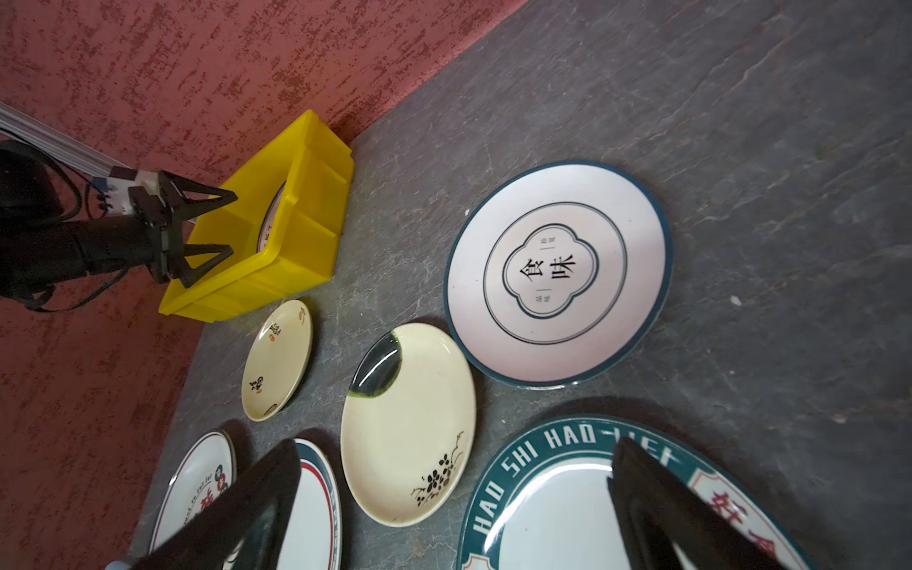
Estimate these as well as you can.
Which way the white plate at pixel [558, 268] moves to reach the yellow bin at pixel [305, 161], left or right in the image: left.
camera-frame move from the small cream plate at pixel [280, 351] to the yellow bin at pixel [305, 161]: 4.6 cm right, 24.8 cm up and 2.1 cm back
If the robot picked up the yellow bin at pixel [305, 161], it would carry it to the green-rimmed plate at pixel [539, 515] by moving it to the right in the frame.
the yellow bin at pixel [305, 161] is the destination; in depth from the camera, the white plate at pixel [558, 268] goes farther
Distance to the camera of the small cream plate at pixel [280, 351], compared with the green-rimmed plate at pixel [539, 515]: farther.
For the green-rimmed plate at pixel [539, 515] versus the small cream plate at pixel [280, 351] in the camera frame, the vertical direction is down.
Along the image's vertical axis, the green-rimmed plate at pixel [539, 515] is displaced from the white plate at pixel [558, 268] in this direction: down.
